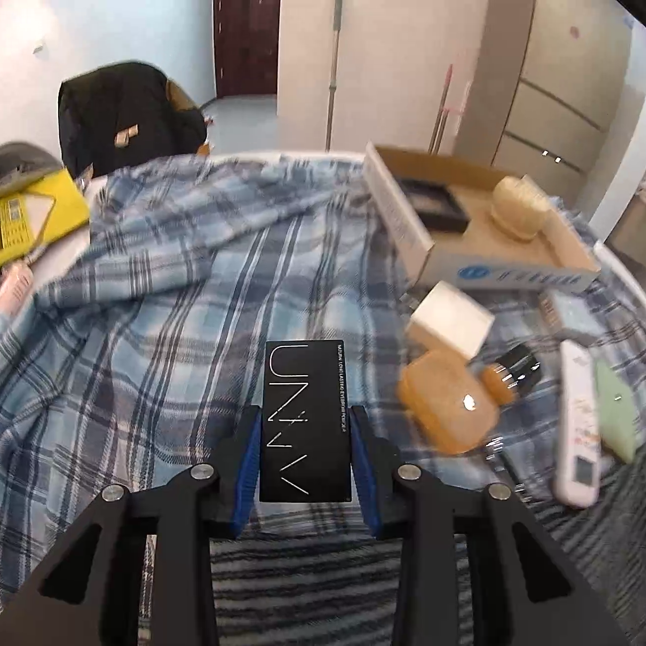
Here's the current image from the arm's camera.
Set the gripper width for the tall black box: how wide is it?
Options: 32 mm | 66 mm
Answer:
32 mm
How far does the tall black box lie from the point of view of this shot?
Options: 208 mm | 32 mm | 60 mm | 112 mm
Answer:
112 mm
